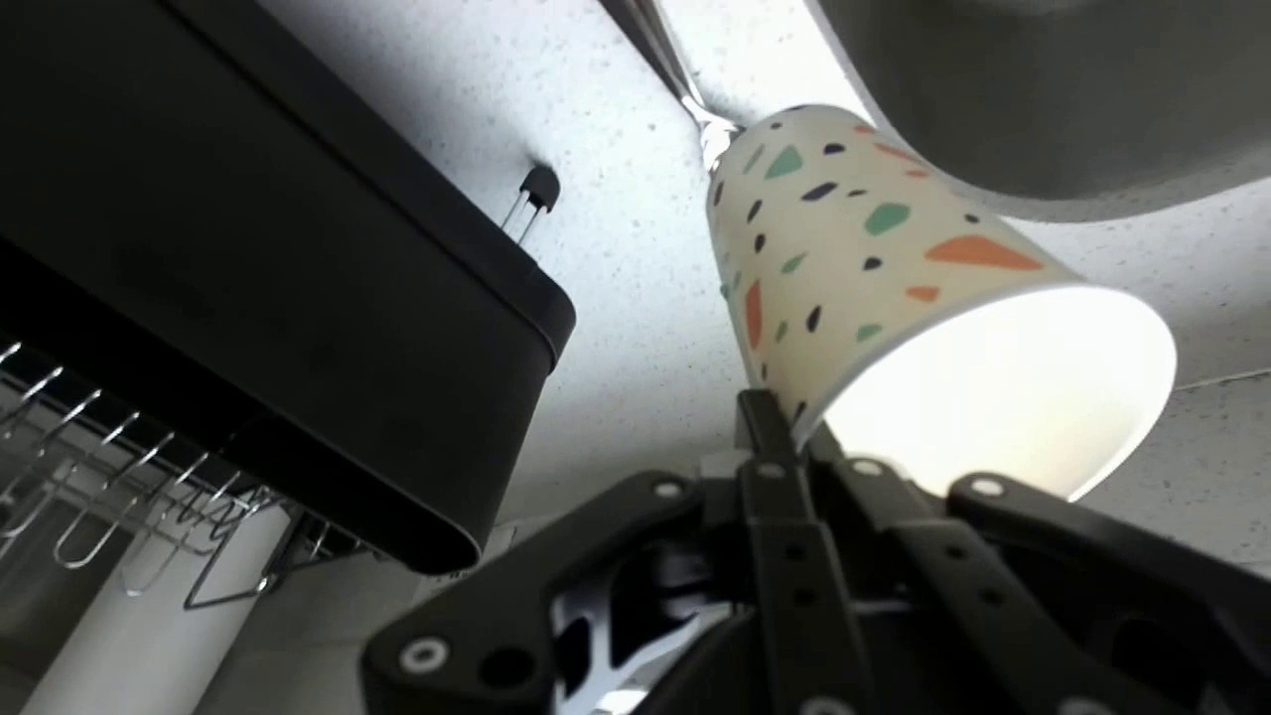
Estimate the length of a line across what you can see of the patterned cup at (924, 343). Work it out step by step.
Real size ~ 12.5 cm
Opposite edges: (707, 203), (1114, 466)
Apparent size = sqrt((1114 - 707)**2 + (466 - 203)**2) = 485 px
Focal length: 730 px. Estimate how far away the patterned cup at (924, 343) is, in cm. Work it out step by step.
Distance = focal length * real size / apparent size = 730 * 12.5 / 485 = 18.8 cm
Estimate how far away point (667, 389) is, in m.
0.50
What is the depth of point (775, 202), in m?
0.18
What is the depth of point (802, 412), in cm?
14.8
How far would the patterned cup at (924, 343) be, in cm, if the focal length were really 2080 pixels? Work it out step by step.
Distance = focal length * real size / apparent size = 2080 * 12.5 / 485 = 53.6 cm
